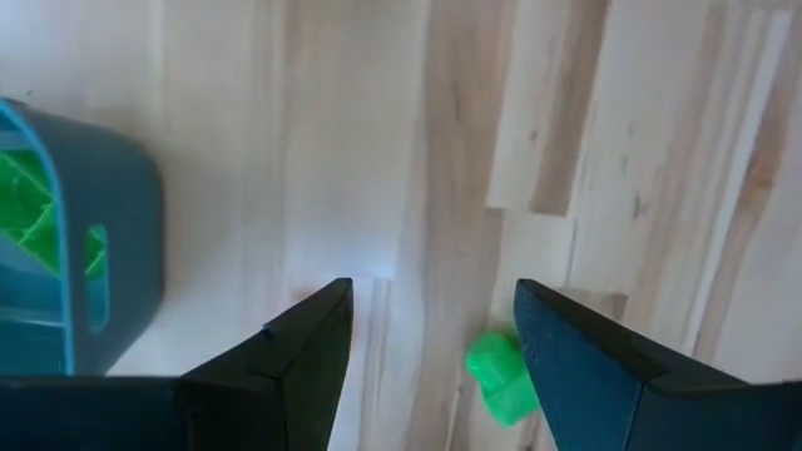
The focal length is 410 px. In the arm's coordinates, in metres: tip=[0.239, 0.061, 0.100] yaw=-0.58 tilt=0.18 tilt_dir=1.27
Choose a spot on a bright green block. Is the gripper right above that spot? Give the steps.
Bright green block: at (494, 358)
Spot straight below the gripper: (433, 228)
Offset right in the picture ~ 0.033 m
Offset up in the picture ~ -0.067 m
Picture right, in the arm's axes = (cos(yaw), sin(yaw)) = (cos(-0.58), sin(-0.58)) = (0.836, -0.548)
Picture up, in the arm's axes = (-sin(yaw), cos(yaw)) = (0.548, 0.836)
Move = offset right * picture right + offset up * picture up = 0.033 * (0.836, -0.548) + (-0.067) * (0.548, 0.836) = (-0.009, -0.074) m
Goal = tip + move = (0.239, 0.061) + (-0.009, -0.074) = (0.230, -0.013) m
Length of the move = sqrt((-0.009)**2 + (-0.074)**2) = 0.075 m
Lined up (within 0.02 m)? 0.075 >= 0.02, so no
